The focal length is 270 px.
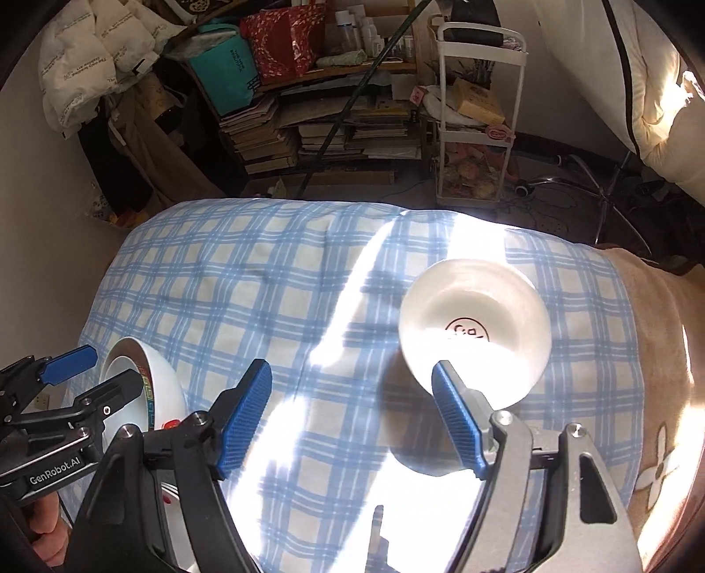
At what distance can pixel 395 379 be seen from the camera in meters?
0.206

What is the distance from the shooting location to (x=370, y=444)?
0.185m

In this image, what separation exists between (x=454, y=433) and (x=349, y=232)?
0.786 feet

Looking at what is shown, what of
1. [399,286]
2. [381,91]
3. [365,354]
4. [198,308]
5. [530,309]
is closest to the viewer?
[530,309]

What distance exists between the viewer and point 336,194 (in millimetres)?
911

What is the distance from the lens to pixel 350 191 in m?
0.905

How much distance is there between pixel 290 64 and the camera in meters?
0.555

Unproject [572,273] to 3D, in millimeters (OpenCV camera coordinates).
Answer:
(232, -21, 217)

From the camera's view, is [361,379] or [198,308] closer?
[361,379]

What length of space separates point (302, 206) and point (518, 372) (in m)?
0.311

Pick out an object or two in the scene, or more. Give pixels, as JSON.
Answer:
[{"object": "tan blanket", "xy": [652, 353]}]

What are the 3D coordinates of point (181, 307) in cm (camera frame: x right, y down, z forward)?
(-20.9, 1.9, 28.7)

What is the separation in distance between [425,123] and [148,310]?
0.837 m

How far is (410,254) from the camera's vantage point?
258 millimetres

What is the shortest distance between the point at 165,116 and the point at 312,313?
983mm

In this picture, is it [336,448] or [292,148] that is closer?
[336,448]

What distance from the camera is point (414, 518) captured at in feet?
0.498

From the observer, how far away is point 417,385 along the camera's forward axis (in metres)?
0.202
